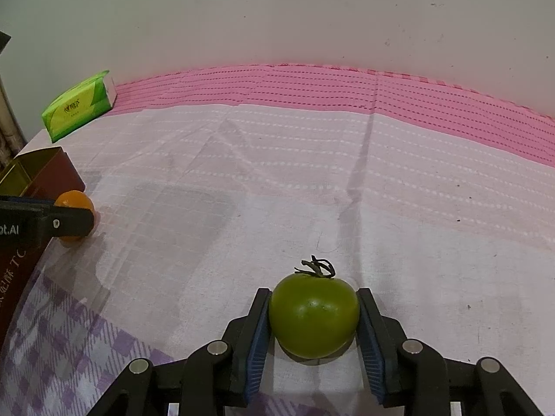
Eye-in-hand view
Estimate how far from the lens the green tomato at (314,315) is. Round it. About 9 cm
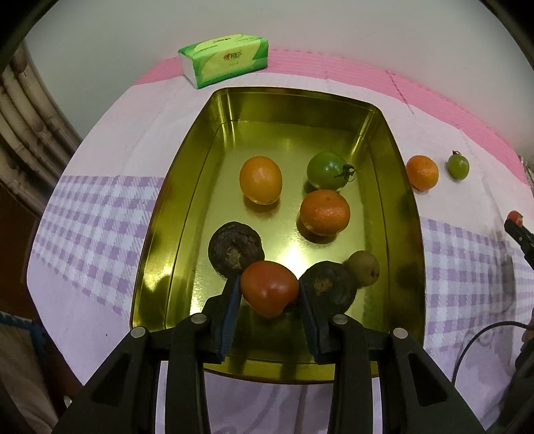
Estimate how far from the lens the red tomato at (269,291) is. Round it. About 10 cm
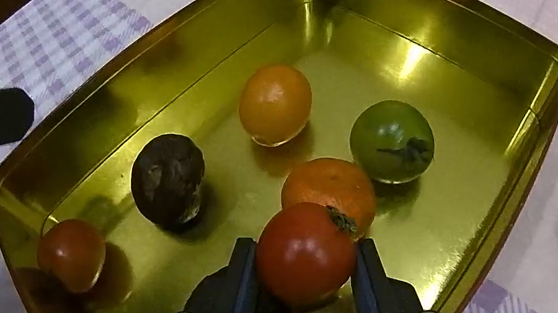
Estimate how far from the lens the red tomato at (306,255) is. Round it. About 10 cm
